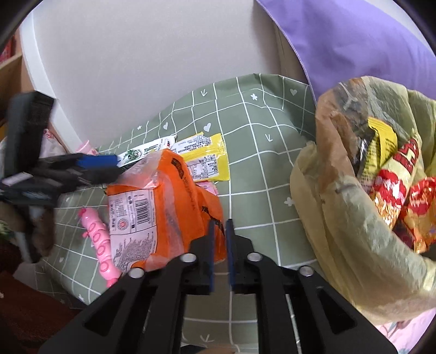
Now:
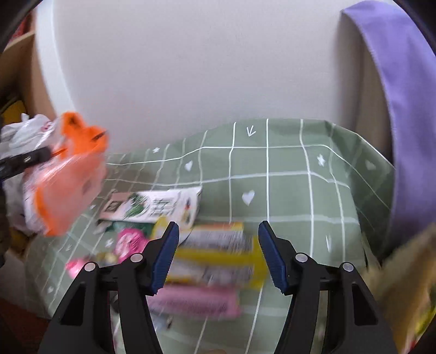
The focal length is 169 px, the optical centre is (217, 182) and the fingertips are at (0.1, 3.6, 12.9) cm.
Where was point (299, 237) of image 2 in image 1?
[244, 136]
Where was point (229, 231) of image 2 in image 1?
[194, 138]
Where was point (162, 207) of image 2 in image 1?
[151, 150]
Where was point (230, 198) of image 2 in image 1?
[196, 131]
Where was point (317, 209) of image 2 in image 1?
[253, 120]
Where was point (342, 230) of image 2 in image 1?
[278, 130]
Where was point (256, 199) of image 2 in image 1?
[213, 126]
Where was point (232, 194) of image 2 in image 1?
[197, 129]
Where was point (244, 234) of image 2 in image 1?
[204, 137]
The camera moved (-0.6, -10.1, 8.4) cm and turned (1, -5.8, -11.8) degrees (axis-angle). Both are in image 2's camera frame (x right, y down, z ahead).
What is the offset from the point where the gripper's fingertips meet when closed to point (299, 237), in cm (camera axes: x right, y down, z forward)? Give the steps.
In image 1: (244, 136)
Lens distortion: too large to triangulate
Depth by eye ≈ 14.4 cm
Right of the camera ≈ 7.9 cm
Down from the camera ≈ 5.3 cm
Offset = (right, down, depth) - fingertips = (7.9, 5.3, 14.4) - (0.1, 3.6, 12.9) = (7.8, 1.7, 1.5) cm
Between the fingers? no
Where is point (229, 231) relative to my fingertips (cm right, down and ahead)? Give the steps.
In image 1: (194, 138)
Lens distortion: small
With the camera's turn undone = (194, 138) rotated by (-1, 5.8, 11.8) degrees = (220, 139)
Shift in y = 139 - 231 = -92 px
Pixels from centre = 139 - 182 = -43 px
Depth = (focal length × move down - pixels from centre × move ahead) / shift = (169 × (-10.1) - (-43) × 8.4) / (-92) = (-1706.9 - (-361.2)) / (-92) = -1345.7 / (-92) = 14.6 cm
Right of the camera = (x - centre x) × depth / focal length = (229 - 217) × 14.6 / 169 = 1.0 cm
Down from the camera = (y - centre y) × depth / focal length = (231 - 182) × 14.6 / 169 = 4.2 cm
Offset = (right, down, depth) - fingertips = (1.0, 4.2, 14.6) - (0.1, 3.6, 12.9) = (0.9, 0.6, 1.7) cm
Between the fingers? no
